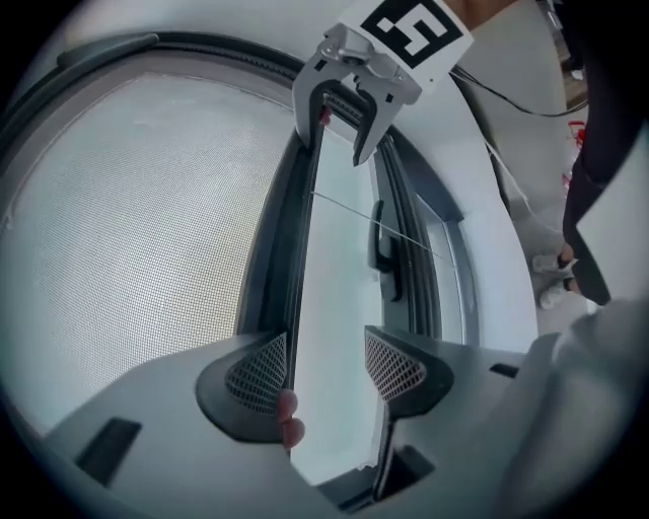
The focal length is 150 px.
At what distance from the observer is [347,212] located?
29.2 cm

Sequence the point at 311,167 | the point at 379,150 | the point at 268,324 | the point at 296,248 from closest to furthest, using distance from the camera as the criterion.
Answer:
1. the point at 268,324
2. the point at 296,248
3. the point at 311,167
4. the point at 379,150

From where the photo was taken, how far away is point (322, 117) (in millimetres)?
158

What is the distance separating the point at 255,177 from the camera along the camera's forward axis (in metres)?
0.205

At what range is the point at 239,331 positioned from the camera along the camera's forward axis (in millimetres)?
98

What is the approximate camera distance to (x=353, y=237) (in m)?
0.279

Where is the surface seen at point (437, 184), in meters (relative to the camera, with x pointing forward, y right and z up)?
(0.559, 0.501, 0.328)

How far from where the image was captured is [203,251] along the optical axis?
144mm

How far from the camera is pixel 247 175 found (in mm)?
199

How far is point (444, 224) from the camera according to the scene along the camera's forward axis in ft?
2.508

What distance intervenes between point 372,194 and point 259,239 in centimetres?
32.7

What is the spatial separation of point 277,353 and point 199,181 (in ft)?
0.733

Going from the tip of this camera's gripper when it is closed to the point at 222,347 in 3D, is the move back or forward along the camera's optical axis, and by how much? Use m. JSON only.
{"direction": "back", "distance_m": 0.042}

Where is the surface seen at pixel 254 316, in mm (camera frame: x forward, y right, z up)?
(105, -54, -44)

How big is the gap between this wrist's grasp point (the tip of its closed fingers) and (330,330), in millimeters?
101

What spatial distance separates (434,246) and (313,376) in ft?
2.319

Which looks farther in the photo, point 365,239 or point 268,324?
point 365,239

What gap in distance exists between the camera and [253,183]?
0.200 metres

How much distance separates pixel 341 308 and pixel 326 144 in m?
0.373

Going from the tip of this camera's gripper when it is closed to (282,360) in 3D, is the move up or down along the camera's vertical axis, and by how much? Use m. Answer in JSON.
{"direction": "down", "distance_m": 0.024}

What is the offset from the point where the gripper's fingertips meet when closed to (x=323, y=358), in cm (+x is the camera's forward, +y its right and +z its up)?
(7.2, -1.0, -8.0)

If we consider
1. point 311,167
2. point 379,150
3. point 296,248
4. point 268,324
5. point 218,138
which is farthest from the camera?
point 379,150

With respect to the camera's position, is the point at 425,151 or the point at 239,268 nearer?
the point at 239,268

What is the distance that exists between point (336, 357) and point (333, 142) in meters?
0.472

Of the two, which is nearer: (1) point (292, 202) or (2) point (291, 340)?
(2) point (291, 340)

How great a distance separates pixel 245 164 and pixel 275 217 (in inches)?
6.16

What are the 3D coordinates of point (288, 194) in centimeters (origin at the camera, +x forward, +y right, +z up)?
(13.7, -3.5, 6.1)
